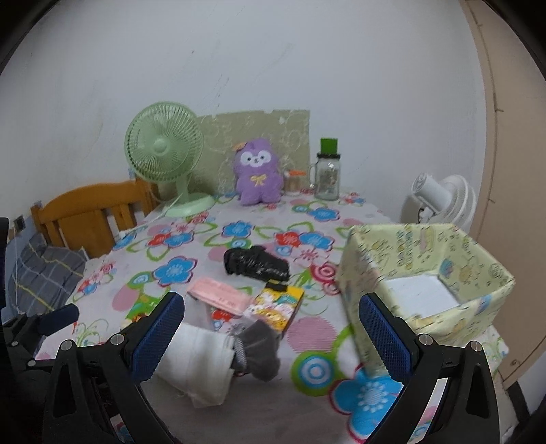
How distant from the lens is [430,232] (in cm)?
24.4

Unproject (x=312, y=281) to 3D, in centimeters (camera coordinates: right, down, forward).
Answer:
(6.3, 7.2, 31.1)

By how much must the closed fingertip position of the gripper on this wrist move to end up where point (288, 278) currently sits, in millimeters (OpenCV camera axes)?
(25, 31, 185)

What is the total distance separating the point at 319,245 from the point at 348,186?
45.5 centimetres

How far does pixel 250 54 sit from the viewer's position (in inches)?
20.16

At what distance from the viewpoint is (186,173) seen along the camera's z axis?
1.685ft

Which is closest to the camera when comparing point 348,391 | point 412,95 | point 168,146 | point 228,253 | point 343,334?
point 348,391

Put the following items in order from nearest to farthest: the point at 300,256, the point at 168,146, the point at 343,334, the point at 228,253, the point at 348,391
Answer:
the point at 348,391 → the point at 343,334 → the point at 228,253 → the point at 300,256 → the point at 168,146

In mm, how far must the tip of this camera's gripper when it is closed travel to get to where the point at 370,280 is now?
101

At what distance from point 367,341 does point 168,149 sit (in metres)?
0.539

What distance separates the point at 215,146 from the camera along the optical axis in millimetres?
662

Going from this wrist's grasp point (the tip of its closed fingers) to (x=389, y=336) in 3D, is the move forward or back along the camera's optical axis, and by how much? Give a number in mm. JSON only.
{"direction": "back", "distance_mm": 57}

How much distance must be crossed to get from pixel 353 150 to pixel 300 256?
53.6cm

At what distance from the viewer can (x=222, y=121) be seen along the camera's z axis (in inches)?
24.54

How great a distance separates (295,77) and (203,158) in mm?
429

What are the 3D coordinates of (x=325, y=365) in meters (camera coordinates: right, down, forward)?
(0.057, 0.139, 0.186)

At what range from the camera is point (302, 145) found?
26.76 inches

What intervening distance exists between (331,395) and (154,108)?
2.064 ft

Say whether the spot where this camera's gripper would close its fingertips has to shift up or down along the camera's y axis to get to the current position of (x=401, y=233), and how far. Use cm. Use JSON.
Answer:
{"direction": "up", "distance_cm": 3.8}

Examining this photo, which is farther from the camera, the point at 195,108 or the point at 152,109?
the point at 195,108

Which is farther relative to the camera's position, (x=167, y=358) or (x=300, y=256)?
(x=300, y=256)

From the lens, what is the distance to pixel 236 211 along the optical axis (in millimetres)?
578

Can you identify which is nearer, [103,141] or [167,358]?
[167,358]

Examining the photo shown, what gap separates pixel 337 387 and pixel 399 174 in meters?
0.841

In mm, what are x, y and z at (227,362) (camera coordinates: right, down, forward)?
(-39, 113, 159)

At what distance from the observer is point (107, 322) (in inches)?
8.89

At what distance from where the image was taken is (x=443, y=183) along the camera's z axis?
0.630 meters
